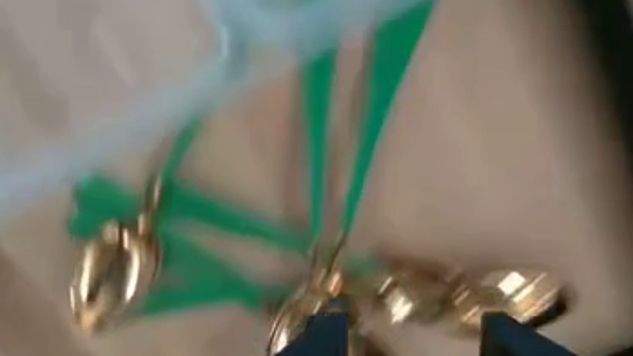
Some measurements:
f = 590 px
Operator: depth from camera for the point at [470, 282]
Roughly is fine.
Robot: Depth: 0.27 m.
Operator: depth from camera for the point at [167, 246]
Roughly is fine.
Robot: Depth: 0.28 m.
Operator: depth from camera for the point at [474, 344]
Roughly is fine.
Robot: Depth: 0.28 m.
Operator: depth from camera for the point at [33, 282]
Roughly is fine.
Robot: Depth: 0.30 m.
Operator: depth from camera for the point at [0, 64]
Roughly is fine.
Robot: Depth: 0.26 m.
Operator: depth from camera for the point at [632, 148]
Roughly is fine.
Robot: Depth: 0.25 m.
